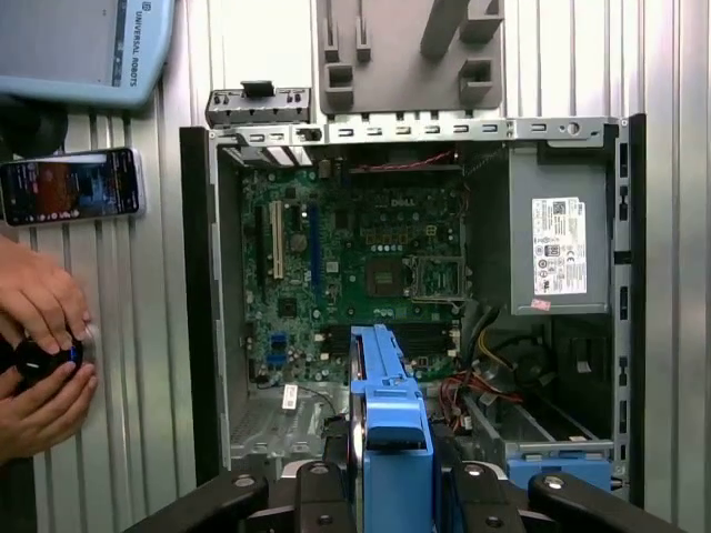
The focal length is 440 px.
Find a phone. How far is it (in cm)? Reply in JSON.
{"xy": [72, 184], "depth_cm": 49.8}
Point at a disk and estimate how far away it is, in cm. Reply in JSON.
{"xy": [389, 445], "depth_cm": 13.1}
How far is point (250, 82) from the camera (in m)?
0.37
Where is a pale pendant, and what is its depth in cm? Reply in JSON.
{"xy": [78, 46], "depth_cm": 47.4}
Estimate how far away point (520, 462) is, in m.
0.35
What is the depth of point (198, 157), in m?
0.34
